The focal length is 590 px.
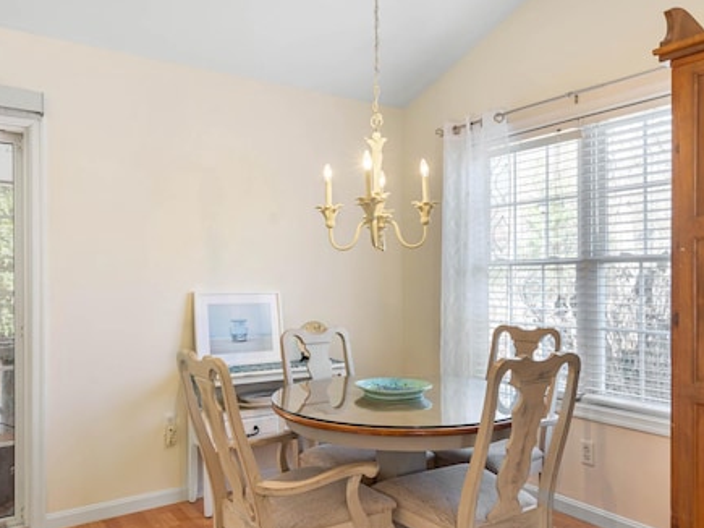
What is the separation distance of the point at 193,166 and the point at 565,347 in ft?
7.65

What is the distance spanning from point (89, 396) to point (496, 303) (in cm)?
235

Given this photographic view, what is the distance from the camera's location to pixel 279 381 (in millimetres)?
3608

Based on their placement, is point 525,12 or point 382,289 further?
point 382,289

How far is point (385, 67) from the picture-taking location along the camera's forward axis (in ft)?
12.5

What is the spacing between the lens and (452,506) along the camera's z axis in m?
2.04

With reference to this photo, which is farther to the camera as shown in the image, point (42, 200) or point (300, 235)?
point (300, 235)

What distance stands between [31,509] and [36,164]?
173cm

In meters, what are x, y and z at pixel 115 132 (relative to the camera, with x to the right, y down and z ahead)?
(-1.26, -0.70, 3.23)

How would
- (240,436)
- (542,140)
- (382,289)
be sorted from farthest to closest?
1. (382,289)
2. (542,140)
3. (240,436)

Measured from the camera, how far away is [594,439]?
9.93 ft

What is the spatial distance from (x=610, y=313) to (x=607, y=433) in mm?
609

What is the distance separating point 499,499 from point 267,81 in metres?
2.81

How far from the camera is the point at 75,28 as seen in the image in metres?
3.03

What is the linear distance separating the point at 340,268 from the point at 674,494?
8.81 ft

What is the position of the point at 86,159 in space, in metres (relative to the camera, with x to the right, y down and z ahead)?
(-1.38, -0.54, 3.13)

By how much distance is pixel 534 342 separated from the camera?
295 centimetres

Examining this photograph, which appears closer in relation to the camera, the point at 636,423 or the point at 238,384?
the point at 636,423

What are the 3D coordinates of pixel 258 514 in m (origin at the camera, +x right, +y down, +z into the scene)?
(-0.30, 0.80, 1.88)

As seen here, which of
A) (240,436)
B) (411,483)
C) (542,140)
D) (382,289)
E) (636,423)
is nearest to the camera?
(240,436)

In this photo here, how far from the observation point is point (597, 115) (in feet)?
10.0

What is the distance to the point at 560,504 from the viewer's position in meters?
3.18

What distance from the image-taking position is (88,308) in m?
3.12
